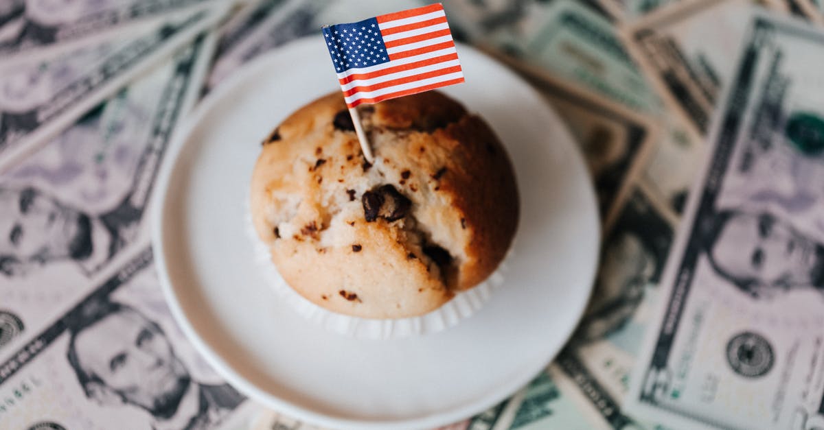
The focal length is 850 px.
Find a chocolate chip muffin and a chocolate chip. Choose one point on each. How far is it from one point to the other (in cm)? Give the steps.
Chocolate chip muffin: at (384, 205), depth: about 21.4 cm
Chocolate chip: at (384, 204), depth: about 21.4 cm
Offset across the image: about 0.0 cm
Depth offset = 21.4 - 21.4 = 0.0 cm
Distance = sqrt(offset across the image^2 + depth offset^2) = sqrt(0.0^2 + 0.0^2) = 0.0 cm
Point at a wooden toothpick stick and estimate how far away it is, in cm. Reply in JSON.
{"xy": [362, 136], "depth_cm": 21.1}
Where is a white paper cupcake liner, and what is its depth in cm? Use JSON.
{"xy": [374, 324], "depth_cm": 23.4}
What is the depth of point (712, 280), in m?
0.277
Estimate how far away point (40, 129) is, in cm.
27.7
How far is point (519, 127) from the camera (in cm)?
27.5
